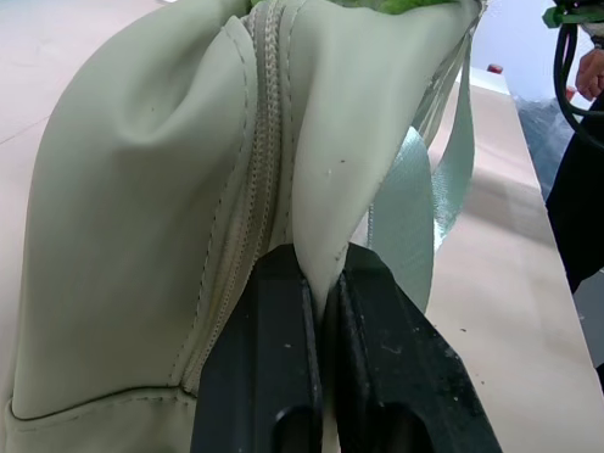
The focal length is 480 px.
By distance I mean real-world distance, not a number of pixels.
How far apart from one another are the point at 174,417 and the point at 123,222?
0.049m

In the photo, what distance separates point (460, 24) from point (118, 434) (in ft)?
0.420

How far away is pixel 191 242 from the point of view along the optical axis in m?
0.095

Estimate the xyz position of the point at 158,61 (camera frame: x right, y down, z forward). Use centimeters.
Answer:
(-2.8, -3.3, 9.3)

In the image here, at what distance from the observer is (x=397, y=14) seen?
12.1 cm

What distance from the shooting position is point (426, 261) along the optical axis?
12.3 cm

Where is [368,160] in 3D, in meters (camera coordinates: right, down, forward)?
(0.011, -0.011, 0.081)

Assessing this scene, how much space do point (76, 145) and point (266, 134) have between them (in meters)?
0.035

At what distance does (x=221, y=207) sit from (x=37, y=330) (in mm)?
45

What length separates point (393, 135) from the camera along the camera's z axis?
8.5 centimetres

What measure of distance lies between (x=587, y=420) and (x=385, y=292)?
0.747 ft

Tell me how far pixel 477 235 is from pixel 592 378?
121mm

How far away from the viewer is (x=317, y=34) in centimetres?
9.3

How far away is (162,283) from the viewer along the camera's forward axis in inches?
3.79

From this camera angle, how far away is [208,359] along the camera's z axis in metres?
0.063

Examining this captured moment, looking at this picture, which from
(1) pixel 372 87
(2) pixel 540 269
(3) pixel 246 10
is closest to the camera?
(1) pixel 372 87

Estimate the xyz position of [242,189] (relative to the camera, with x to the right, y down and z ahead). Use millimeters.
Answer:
(-12, -7, 94)

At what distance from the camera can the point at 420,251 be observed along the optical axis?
0.120 m

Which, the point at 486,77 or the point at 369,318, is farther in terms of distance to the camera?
the point at 486,77

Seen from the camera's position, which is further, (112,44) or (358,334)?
(112,44)

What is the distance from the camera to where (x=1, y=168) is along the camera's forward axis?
11.29 inches

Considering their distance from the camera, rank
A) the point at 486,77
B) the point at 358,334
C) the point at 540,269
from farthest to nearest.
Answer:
the point at 486,77 → the point at 540,269 → the point at 358,334

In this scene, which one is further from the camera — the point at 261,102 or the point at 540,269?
the point at 540,269
